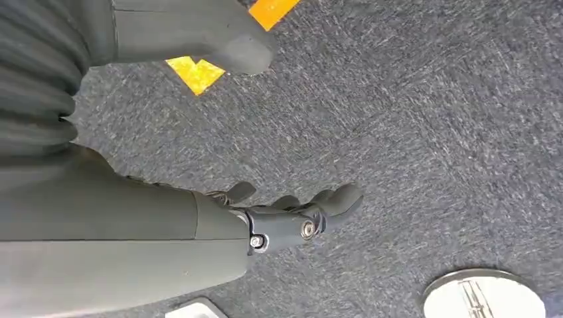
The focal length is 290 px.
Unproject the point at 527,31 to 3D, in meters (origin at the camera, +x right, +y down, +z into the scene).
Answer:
(0.467, -0.247, 0.541)

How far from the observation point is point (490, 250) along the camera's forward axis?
77.3 centimetres

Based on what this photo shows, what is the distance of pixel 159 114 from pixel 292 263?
58.8 cm

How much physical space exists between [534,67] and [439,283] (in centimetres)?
61.9

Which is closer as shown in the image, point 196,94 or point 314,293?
point 196,94

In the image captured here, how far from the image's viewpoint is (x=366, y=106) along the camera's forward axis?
0.650 meters

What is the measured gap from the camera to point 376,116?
25.83 inches

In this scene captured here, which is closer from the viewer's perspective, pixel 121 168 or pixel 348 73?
pixel 348 73

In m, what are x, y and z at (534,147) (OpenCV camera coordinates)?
(0.564, -0.031, 0.635)

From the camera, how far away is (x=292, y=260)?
2.951 ft

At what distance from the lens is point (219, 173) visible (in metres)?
0.795

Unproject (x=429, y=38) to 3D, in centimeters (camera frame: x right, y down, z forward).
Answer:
(29.5, -24.6, 56.7)

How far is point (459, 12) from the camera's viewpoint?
21.28 inches

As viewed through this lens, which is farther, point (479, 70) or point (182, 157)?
point (182, 157)

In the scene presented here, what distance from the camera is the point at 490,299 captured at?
2.709 feet

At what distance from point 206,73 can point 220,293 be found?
2.481 feet

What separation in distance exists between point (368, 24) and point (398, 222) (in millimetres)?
509

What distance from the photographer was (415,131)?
0.659 metres

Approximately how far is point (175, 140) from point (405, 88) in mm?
581

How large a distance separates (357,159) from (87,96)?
72.2cm

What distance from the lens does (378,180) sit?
0.732m
